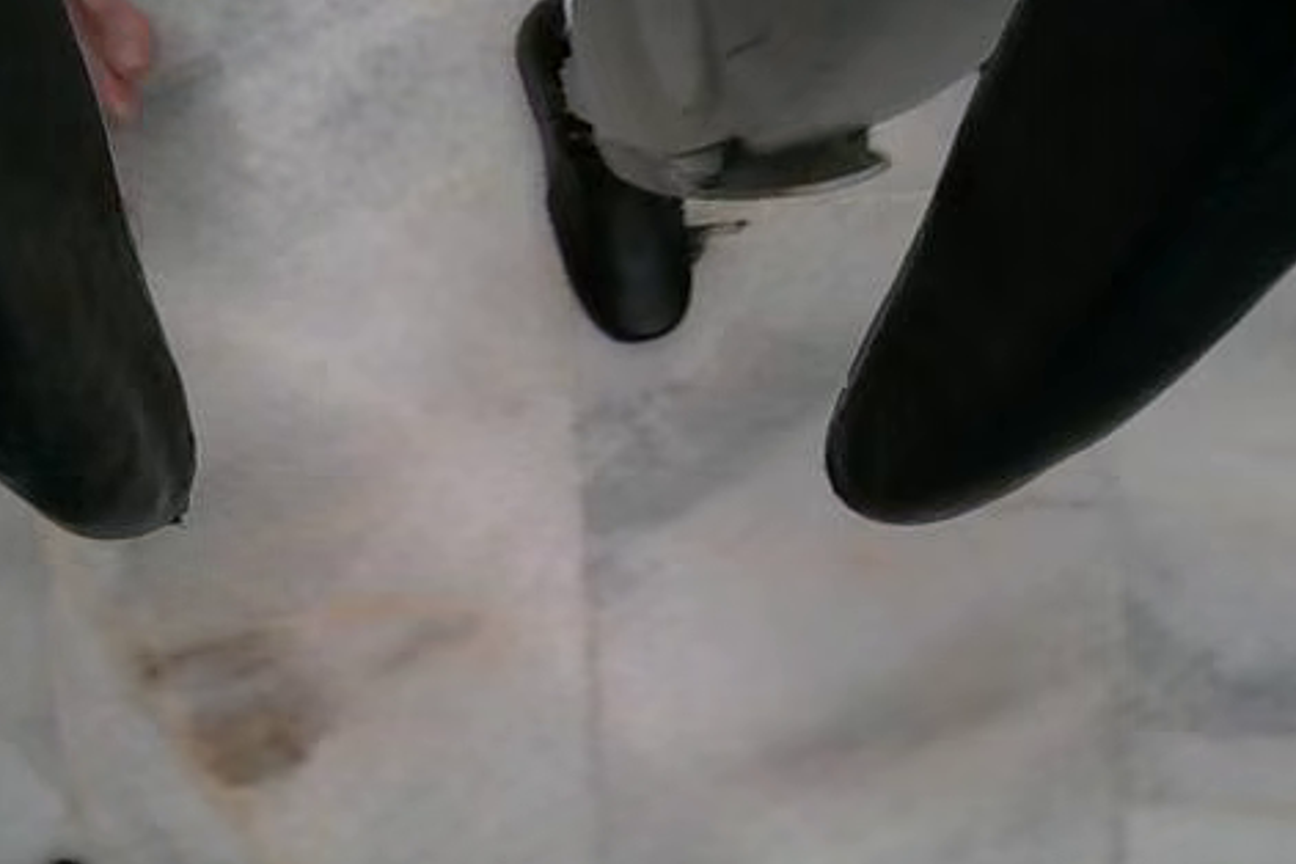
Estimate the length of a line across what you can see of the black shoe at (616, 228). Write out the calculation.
True size ≈ 16.4 cm
Edge pixels: (515, 58), (675, 327)
Size in the image = √((675 − 515)² + (327 − 58)²) = 313 px
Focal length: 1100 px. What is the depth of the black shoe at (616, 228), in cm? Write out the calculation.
Depth = focal length × true size / size in the image = 1100 × 16.4 / 313 = 57.6 cm
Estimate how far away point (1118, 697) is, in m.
0.636
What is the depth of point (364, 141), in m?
0.591
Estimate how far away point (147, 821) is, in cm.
64.1
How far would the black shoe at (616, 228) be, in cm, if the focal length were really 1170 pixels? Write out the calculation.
Depth = focal length × true size / size in the image = 1170 × 16.4 / 313 = 61.3 cm
